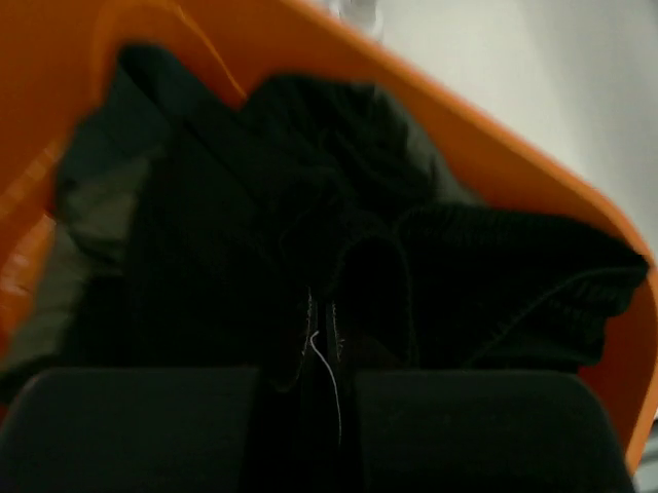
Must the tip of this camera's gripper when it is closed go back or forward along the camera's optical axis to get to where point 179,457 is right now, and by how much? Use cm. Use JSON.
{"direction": "back", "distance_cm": 11.6}

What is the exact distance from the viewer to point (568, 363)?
0.646ft

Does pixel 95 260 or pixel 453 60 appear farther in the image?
pixel 453 60

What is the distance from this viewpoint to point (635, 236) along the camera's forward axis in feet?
0.661

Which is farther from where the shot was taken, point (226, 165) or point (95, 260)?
point (95, 260)

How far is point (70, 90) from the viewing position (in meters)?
0.255

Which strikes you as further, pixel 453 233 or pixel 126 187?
pixel 126 187

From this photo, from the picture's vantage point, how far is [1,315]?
0.896 feet

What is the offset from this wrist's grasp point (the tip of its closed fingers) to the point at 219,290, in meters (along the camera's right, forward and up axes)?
(-0.045, 0.020, 0.002)

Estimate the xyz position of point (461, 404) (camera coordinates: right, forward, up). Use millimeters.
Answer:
(11, 35, -13)

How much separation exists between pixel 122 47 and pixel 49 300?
0.162 m

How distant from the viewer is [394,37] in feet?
1.334

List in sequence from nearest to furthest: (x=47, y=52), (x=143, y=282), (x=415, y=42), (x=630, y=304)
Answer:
1. (x=143, y=282)
2. (x=630, y=304)
3. (x=47, y=52)
4. (x=415, y=42)

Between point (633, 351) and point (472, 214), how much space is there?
0.114 meters

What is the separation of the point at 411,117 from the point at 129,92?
0.584ft

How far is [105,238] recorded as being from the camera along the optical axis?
22.5 cm

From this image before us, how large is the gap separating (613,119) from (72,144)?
508 mm

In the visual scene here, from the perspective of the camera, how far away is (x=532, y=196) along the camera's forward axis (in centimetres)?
22.0

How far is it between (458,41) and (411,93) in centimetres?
26.6

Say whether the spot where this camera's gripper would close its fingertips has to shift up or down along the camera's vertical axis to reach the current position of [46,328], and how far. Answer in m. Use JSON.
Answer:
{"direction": "down", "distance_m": 0.023}

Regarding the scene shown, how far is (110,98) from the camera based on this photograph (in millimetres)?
253

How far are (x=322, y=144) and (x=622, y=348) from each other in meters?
0.190

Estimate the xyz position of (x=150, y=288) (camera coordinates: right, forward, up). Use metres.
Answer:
(-0.081, 0.180, -0.017)

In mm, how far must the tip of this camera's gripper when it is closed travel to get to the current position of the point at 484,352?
73

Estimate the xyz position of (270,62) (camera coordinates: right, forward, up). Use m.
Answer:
(-0.037, 0.247, 0.117)

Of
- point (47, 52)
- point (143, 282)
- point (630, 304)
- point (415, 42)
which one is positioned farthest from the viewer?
point (415, 42)

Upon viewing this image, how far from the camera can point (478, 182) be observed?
0.762 ft
